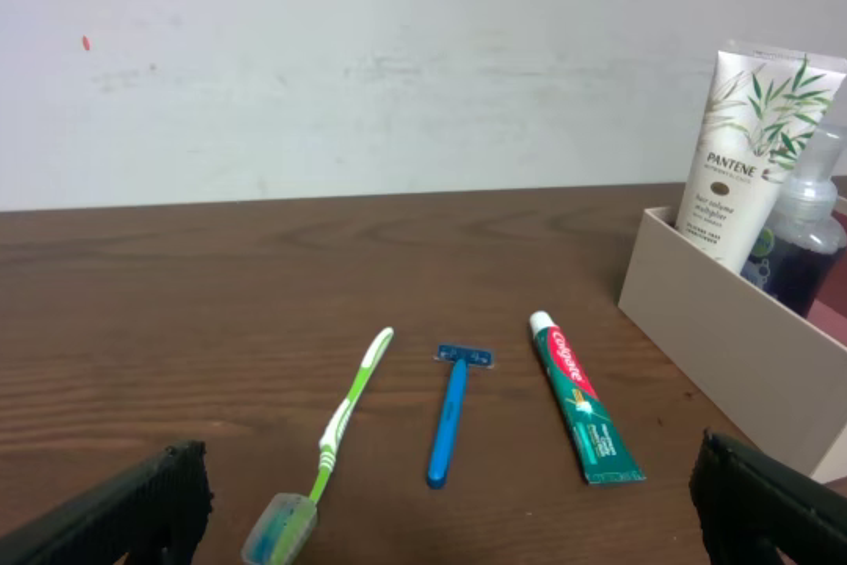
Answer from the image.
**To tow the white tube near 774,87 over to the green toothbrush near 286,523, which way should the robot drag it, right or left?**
Left.

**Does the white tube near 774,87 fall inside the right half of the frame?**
Yes.

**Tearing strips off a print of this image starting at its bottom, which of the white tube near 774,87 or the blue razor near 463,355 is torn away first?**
The blue razor.

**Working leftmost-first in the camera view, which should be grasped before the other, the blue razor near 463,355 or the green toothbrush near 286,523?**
The green toothbrush.

